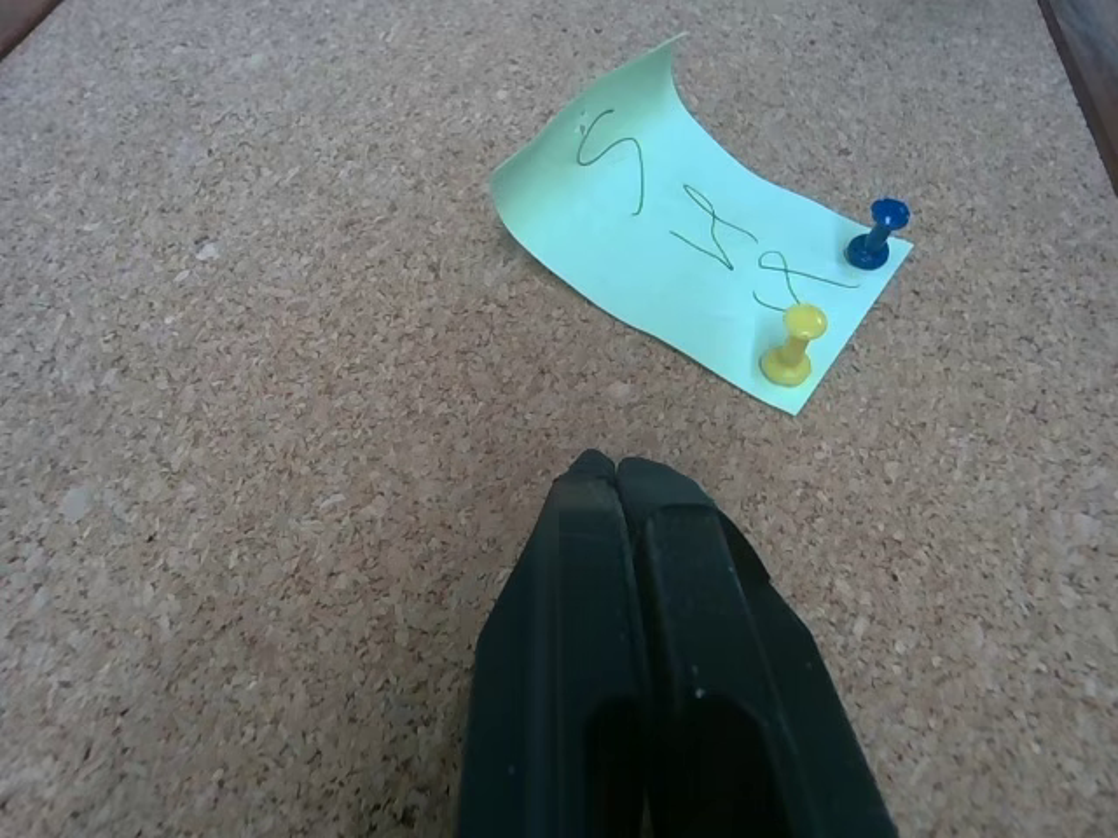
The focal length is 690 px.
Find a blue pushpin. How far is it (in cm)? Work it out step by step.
Location: (874, 233)
Edge pixels: (858, 267), (898, 201)
Span in pixels = √((898 - 858)² + (267 - 201)²) = 77 px
True span ≈ 1.4 cm
Depth = focal length · true span / span in pixels = 690 · 1.4 / 77 = 12.5 cm
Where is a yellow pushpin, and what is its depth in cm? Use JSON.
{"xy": [795, 341], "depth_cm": 11.0}
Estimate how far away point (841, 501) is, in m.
0.107
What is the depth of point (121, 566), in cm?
10.1
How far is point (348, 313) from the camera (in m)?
0.126
